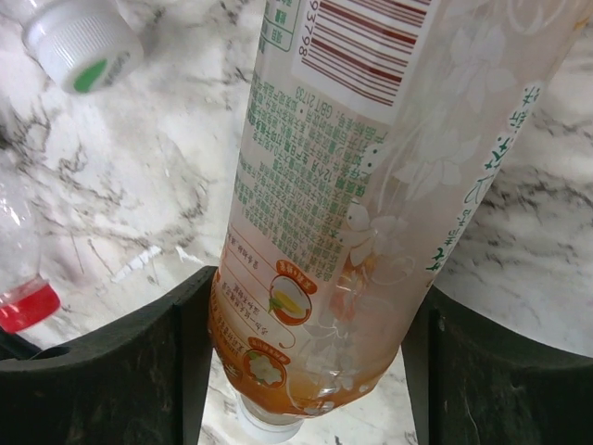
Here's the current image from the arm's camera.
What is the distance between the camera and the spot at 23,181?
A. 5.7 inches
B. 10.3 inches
B. 10.3 inches
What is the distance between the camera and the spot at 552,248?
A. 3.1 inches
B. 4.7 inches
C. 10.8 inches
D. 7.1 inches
B. 4.7 inches
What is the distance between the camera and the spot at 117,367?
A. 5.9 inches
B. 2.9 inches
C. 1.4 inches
B. 2.9 inches
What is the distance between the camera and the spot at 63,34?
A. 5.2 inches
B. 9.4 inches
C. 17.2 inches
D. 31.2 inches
A. 5.2 inches
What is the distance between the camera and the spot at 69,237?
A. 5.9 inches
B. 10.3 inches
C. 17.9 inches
B. 10.3 inches
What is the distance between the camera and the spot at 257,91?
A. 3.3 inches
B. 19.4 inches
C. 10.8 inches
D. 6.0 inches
A. 3.3 inches
